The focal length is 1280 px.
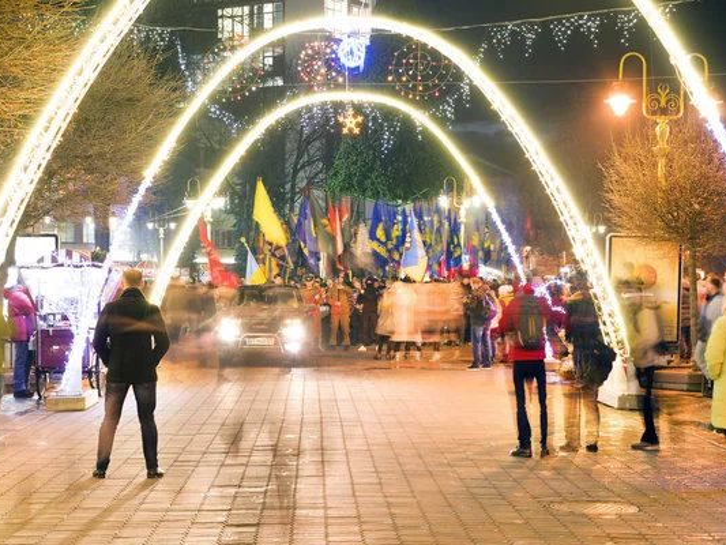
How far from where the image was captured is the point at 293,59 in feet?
228

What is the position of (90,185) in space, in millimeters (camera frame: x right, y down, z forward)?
(-6623, -2103, 31093)

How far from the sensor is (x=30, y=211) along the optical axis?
2978cm

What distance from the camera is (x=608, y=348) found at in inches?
503

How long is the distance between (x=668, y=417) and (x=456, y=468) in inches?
213

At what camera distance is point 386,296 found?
2671 cm

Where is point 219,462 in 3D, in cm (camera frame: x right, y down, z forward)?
(-128, 171, 1149)

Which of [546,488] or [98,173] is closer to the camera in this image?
[546,488]

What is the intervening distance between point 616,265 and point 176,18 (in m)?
34.1

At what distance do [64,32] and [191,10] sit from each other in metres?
35.7

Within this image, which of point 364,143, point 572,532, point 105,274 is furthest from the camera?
point 364,143

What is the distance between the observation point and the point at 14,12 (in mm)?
13238

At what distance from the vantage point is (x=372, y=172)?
194 ft

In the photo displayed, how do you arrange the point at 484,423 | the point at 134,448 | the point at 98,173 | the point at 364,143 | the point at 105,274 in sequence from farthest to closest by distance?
the point at 364,143 > the point at 98,173 > the point at 105,274 > the point at 484,423 > the point at 134,448

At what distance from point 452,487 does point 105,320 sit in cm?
325

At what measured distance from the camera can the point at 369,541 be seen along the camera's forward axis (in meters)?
8.05

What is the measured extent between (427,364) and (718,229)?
626 cm

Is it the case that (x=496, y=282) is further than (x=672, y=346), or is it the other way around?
(x=496, y=282)

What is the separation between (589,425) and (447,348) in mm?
19668

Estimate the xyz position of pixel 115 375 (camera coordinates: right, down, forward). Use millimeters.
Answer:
(-2098, 870, 10827)

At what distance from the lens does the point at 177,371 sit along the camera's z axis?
2355cm

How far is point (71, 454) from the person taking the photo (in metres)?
12.2

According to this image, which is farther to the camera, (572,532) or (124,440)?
(124,440)
